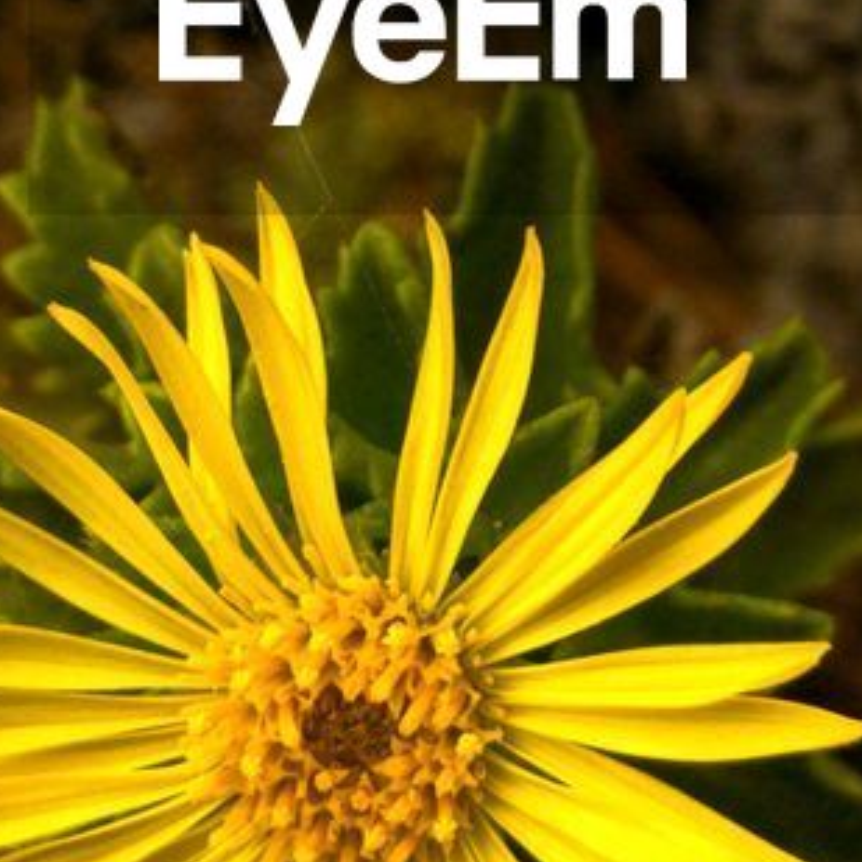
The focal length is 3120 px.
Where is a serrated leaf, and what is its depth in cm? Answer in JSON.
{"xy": [559, 218], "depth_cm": 15.1}
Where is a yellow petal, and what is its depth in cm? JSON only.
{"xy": [422, 433], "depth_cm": 13.4}
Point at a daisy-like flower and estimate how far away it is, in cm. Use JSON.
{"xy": [319, 754], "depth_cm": 13.8}
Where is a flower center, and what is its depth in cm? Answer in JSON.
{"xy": [344, 732], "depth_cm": 13.8}
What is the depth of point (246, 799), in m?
0.139
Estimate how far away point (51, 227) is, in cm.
15.5
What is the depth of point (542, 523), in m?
0.136
